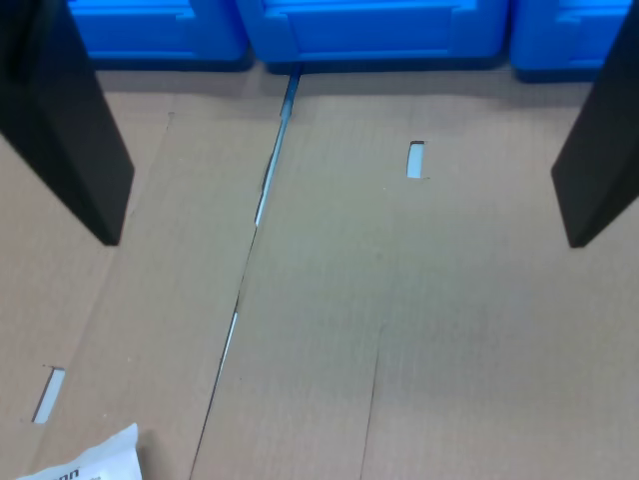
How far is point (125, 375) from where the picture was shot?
29.9cm

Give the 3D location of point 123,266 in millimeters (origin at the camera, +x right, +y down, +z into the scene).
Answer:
(-108, 15, 336)

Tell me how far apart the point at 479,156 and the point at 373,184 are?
2.39 inches

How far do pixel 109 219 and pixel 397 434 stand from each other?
192 mm

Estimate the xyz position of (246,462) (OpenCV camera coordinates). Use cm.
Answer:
(-3.3, 9.7, 26.8)

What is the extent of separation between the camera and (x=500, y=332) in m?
0.284

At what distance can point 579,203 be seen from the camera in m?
0.109

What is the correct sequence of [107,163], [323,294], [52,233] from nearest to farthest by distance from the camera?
1. [107,163]
2. [323,294]
3. [52,233]

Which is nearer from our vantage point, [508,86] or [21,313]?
[21,313]

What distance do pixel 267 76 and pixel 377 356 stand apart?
0.210 meters

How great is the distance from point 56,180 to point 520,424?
0.224 metres

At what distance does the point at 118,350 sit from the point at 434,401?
15.6 centimetres

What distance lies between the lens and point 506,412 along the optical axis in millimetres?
265

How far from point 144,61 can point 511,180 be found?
262 mm

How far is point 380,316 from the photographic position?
0.976ft

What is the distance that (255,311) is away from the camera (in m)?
0.309

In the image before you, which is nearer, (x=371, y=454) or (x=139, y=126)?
(x=371, y=454)

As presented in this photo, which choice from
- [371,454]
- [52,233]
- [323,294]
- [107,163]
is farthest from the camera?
[52,233]

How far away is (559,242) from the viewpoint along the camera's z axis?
0.306m

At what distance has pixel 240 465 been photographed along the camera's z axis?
0.268m

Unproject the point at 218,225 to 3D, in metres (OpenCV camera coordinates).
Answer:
(-0.058, -0.007, 0.343)

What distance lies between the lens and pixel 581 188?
108 mm
